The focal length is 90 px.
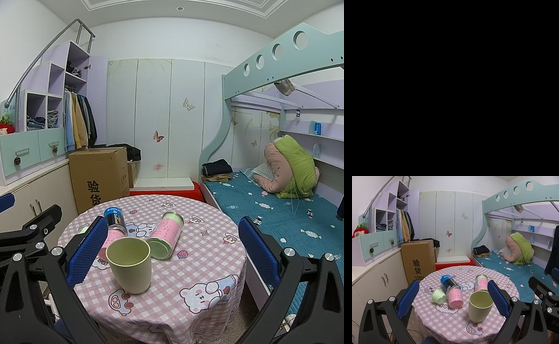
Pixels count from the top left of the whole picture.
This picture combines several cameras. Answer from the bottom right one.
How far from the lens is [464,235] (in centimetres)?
180.9

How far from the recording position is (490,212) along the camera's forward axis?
1639mm

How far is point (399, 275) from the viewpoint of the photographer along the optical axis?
1001mm

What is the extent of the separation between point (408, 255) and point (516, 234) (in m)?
1.929

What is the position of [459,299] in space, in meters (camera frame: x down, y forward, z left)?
(0.147, 0.305, -0.016)

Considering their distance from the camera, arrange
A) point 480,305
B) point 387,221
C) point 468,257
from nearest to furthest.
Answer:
1. point 480,305
2. point 387,221
3. point 468,257

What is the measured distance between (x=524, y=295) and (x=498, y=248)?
1581 millimetres

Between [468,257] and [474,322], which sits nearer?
[474,322]

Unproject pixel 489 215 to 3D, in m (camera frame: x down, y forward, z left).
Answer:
(-0.966, 1.675, -0.768)

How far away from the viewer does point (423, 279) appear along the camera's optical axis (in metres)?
0.522

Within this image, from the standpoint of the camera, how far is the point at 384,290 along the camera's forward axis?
632mm

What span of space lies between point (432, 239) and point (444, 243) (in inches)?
10.28

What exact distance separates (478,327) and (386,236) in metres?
1.215

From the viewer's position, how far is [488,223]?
1.767 metres

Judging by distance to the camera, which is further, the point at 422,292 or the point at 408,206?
the point at 408,206

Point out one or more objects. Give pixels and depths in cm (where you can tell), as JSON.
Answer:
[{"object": "small green cup", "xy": [439, 296], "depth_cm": 32.4}, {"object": "pale green plastic cup", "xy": [480, 305]}, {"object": "pink checked cartoon cloth", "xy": [457, 329], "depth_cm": 22.7}]

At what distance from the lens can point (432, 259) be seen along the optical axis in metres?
1.203

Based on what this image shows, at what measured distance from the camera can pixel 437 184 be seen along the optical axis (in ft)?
4.382
